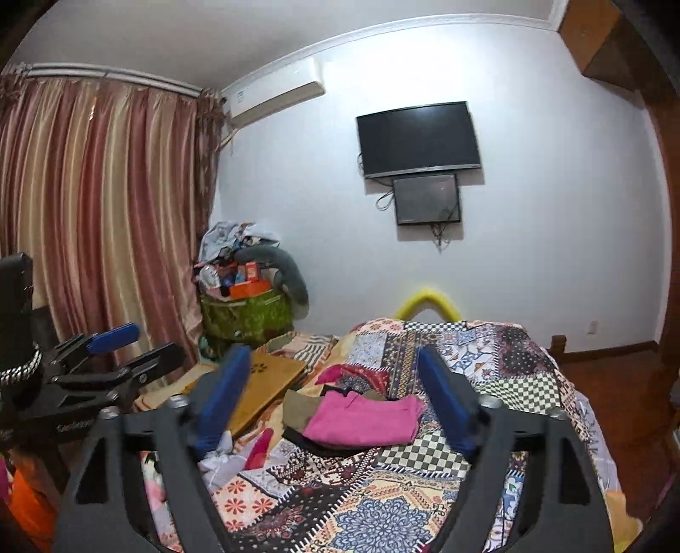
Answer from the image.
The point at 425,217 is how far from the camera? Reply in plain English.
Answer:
4.6 feet from the camera.
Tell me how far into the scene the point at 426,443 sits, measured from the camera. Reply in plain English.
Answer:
That's 1.3 feet.
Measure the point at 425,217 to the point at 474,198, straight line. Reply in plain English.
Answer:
1.1 feet
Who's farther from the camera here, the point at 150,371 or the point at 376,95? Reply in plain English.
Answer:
The point at 376,95 sits farther back.
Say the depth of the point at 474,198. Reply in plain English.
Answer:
Maybe 4.4 feet.
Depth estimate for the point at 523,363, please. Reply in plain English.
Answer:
Approximately 1.9 feet.
